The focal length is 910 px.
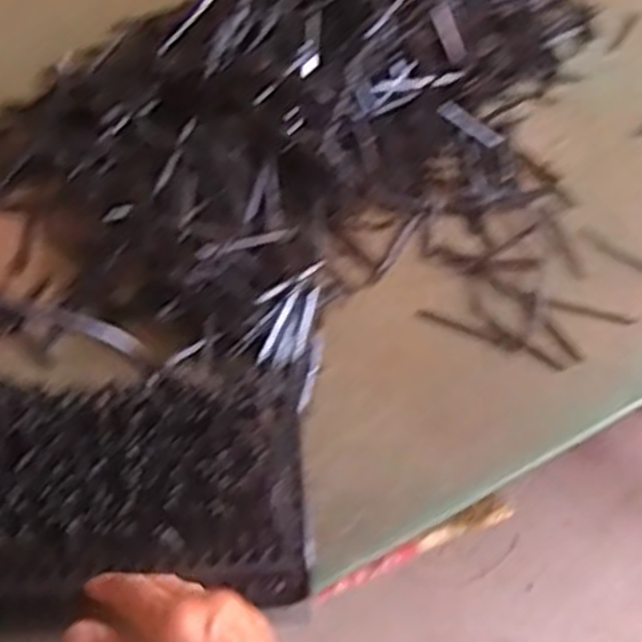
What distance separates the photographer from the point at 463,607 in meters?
1.163

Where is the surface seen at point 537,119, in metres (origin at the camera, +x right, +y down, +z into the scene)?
(0.221, -0.206, 0.913)

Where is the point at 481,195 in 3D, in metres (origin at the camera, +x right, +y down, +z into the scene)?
(0.149, -0.116, 0.835)

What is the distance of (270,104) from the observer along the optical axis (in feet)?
2.776

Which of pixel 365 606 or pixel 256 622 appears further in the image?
pixel 365 606

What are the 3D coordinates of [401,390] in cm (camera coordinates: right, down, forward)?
(6.3, 5.4, 71.0)

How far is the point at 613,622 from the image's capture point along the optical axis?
1.136 meters

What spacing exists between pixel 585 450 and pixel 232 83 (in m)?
0.742

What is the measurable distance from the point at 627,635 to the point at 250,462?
787 millimetres

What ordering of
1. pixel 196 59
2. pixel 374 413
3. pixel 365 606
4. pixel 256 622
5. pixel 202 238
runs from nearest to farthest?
pixel 256 622 < pixel 374 413 < pixel 202 238 < pixel 196 59 < pixel 365 606

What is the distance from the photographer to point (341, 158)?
0.835m

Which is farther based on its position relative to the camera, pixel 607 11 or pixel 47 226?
pixel 607 11

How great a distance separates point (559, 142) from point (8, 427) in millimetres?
587

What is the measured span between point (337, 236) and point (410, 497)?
0.258m

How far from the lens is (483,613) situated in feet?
3.795

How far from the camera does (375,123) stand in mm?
858

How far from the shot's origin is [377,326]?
0.749 metres

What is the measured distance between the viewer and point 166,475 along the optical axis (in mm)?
539

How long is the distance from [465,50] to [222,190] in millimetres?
301

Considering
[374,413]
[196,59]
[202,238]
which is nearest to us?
[374,413]

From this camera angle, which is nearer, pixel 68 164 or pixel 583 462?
pixel 68 164

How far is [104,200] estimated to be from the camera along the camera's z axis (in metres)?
0.825

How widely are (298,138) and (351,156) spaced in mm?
52
